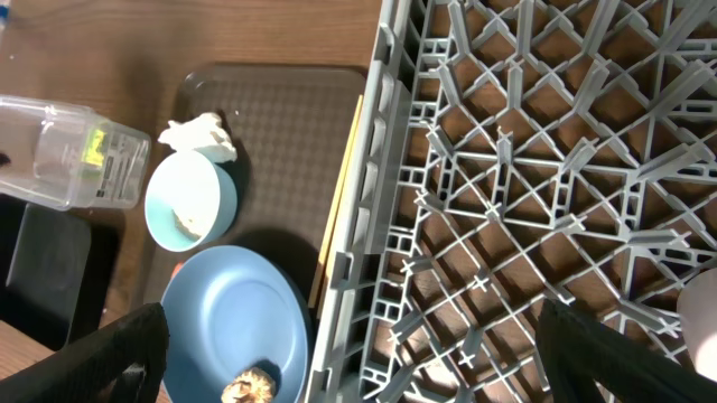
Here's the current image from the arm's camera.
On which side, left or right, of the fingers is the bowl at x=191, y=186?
left
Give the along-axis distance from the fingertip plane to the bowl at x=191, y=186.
13.9 in
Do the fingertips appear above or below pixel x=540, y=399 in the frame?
above
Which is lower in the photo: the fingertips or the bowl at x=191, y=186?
the fingertips
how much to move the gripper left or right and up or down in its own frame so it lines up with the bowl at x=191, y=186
left by 8.3 in, then down by 4.1 in
